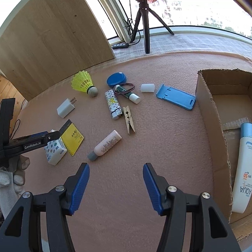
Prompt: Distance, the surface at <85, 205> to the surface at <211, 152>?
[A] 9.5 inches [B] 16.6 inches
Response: [A]

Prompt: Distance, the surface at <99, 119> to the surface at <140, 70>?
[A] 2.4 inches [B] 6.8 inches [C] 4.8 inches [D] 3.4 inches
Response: [B]

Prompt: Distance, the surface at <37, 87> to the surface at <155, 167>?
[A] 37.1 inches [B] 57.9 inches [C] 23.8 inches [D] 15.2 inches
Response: [C]

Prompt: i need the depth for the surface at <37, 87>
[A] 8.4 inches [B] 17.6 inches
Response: [B]

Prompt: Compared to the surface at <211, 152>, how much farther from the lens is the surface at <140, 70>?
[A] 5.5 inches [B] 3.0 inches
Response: [A]

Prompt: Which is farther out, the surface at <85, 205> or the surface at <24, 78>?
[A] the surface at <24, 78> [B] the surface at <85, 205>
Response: [A]

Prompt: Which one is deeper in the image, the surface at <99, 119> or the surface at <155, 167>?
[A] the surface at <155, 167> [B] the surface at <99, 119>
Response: [B]

